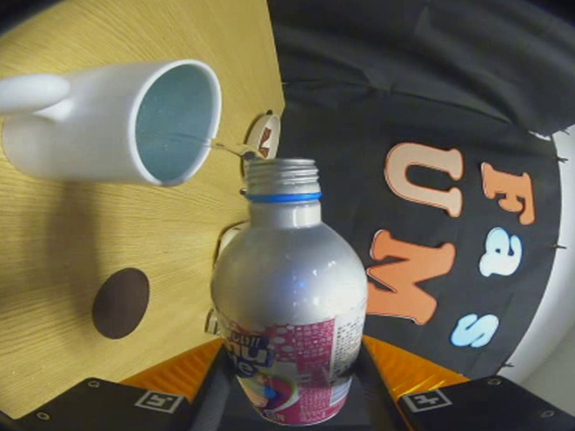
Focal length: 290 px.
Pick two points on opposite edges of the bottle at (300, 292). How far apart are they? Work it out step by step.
True span ≈ 5.8 cm
Edges: (211, 292), (367, 292)
Apparent span = 367 − 211 = 156 px
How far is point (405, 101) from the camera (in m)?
0.88
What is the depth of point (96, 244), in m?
0.23
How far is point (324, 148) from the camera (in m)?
0.91
